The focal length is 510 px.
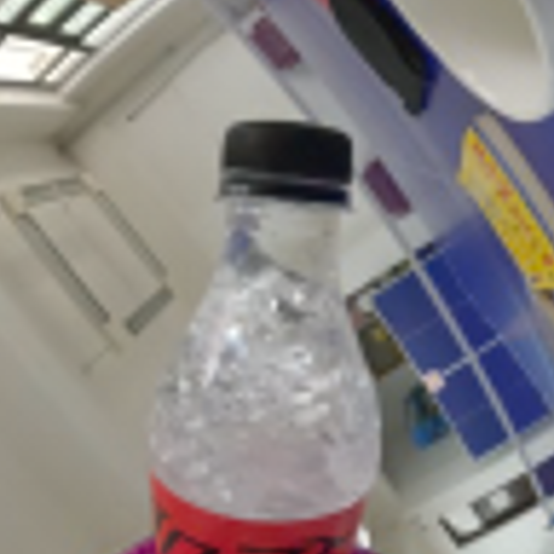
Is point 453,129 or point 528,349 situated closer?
point 453,129

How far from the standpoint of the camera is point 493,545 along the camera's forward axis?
25.342 feet

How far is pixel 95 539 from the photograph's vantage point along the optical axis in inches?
119.55

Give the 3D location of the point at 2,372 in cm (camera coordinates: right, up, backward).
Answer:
(-171.6, -55.9, -279.5)

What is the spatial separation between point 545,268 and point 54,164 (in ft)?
21.098

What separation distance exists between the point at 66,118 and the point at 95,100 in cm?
49.7

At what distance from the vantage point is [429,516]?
7175 millimetres

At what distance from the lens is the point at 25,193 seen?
408.8cm

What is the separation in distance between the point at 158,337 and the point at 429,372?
3.568 m

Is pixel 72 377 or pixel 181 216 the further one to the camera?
pixel 181 216

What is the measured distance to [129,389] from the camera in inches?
177.36

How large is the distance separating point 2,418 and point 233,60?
494.5 cm

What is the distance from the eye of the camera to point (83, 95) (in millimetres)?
5914

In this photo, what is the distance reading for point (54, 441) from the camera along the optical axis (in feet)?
9.465

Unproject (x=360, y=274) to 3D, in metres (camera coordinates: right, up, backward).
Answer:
(1.024, 0.051, -6.133)

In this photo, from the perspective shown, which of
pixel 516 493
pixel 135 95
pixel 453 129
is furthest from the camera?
pixel 516 493

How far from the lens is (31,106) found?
189.93 inches

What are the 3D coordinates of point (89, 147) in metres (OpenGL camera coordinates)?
(-2.513, 1.831, -6.418)

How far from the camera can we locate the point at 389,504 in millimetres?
7232

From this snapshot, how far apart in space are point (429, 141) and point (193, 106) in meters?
5.836

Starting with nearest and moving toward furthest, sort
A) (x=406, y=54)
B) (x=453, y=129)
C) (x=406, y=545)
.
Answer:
(x=406, y=54)
(x=453, y=129)
(x=406, y=545)

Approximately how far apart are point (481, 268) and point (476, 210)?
1.283 ft

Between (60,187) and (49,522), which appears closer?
(49,522)
